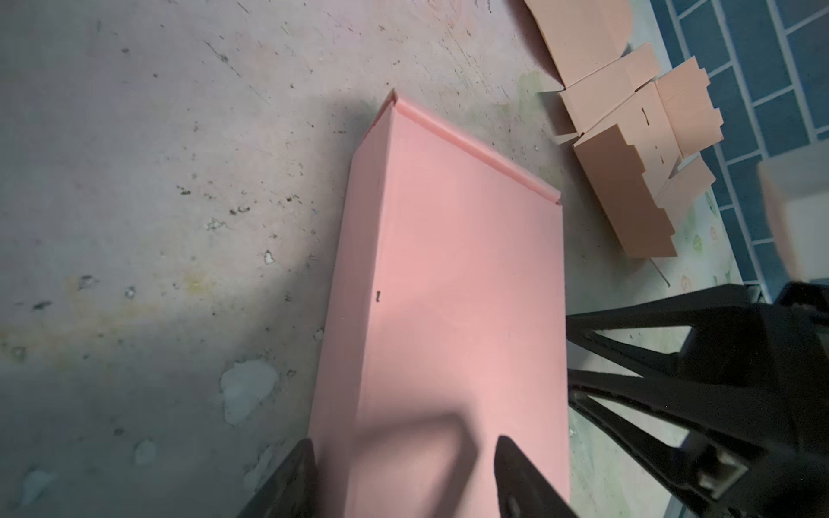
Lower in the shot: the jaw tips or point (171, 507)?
Point (171, 507) is lower in the shot.
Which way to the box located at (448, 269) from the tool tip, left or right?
Right, as far as I can tell.
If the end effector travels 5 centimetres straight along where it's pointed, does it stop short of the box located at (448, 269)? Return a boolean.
False
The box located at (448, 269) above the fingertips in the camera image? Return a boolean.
True.
